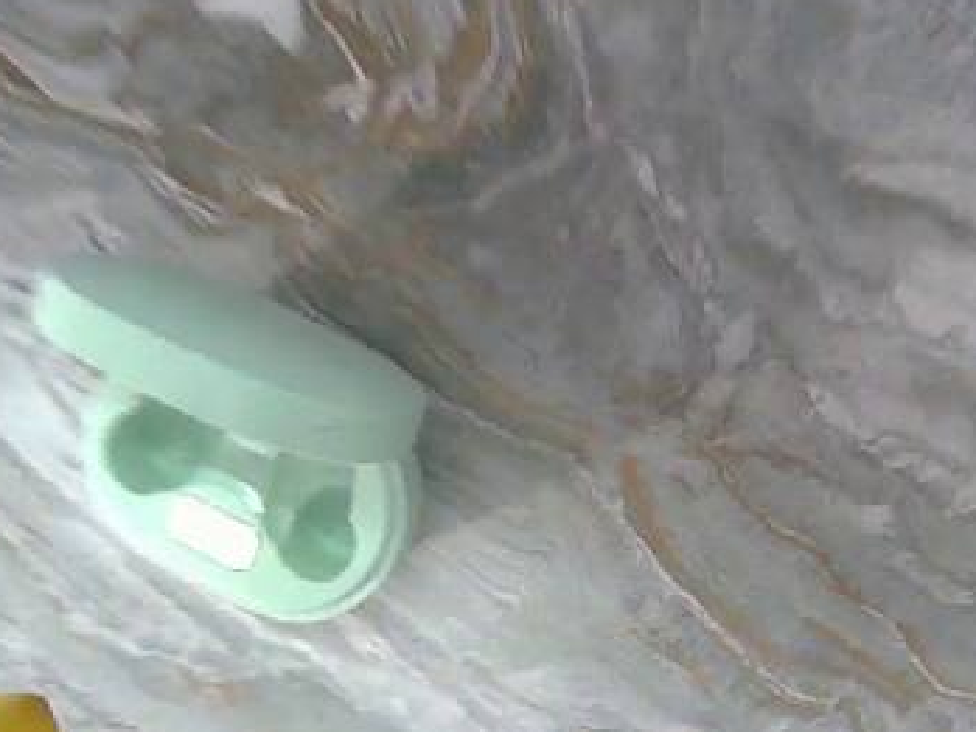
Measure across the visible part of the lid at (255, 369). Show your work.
True span ≈ 5.5 cm
Endpoints: (45, 279), (413, 437)
Span in the image = √((413 − 45)² + (437 − 279)²) = 400 px
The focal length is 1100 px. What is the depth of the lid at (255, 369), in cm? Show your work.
Distance from the camera = focal length × true span / span in the image = 1100 × 5.5 / 400 = 15.1 cm
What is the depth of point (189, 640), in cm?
20.3
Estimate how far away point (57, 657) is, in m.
0.209
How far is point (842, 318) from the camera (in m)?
0.177
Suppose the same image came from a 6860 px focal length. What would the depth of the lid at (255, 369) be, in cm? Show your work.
Distance from the camera = focal length × true span / span in the image = 6860 × 5.5 / 400 = 94.3 cm
